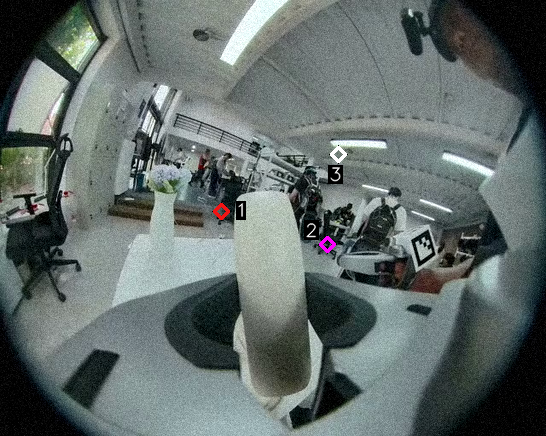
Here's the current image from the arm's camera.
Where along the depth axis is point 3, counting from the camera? 3.66 metres.
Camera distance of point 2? 3.29 metres.
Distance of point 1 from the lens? 3.21 metres.
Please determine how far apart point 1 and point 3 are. 3.97 metres.
